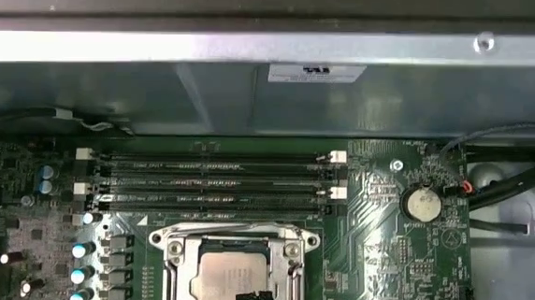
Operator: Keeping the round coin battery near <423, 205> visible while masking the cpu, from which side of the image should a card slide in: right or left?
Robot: left
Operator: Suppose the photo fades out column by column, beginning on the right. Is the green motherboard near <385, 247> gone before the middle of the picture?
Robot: yes
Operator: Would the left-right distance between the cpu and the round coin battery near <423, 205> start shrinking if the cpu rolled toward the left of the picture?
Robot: no
